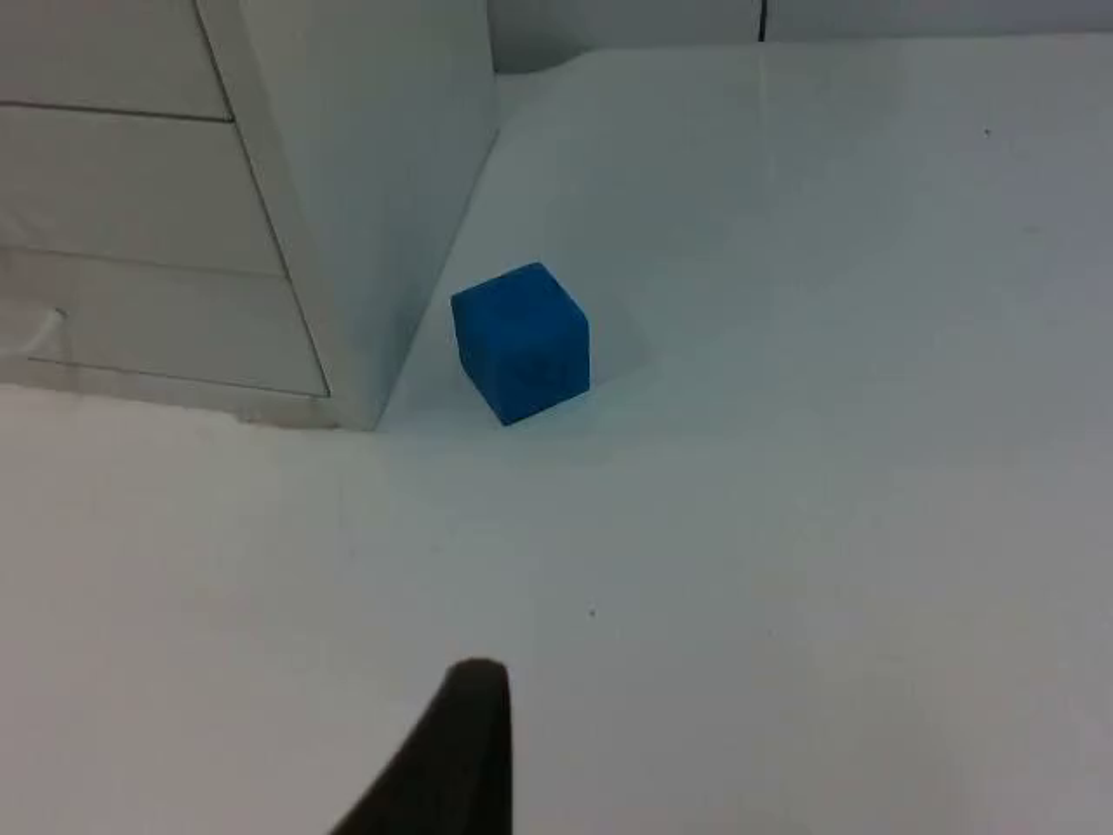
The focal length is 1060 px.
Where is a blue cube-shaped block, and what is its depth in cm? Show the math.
Position in the image: (524, 340)
Endpoints: (497, 278), (552, 406)
Size in pixels = sqrt((552 - 497)^2 + (406 - 278)^2) = 139 px
Actual size ≈ 6.7 cm
Depth = focal length * actual size / size in pixels = 1060 * 6.7 / 139 = 51.1 cm
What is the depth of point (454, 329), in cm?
52.6
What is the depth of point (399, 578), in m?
0.46
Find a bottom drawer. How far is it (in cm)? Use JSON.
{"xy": [136, 317], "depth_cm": 48.0}
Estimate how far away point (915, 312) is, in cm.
55.0
